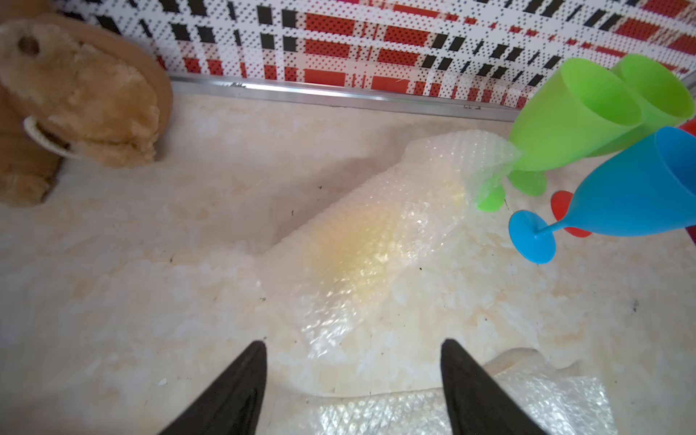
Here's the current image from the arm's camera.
- So how far away from us is the blue goblet at (633, 192) in this picture?
- Around 8.7 in
- Not the pixel distance, the real one: how far is the point at (175, 268) from the point at (339, 31)?
- Around 13.9 in
- How far away does the yellow wrapped goblet at (368, 240) sit from the point where this was shot?
- Around 8.3 in
- What's the length of the vector from the yellow wrapped goblet at (368, 240) to the point at (197, 180)?
- Around 8.5 in
- Estimate how far from the lens the point at (175, 268) is.
- Around 9.7 in
- Is the point at (339, 31) out past 30 in from the camera? Return a boolean.
- False
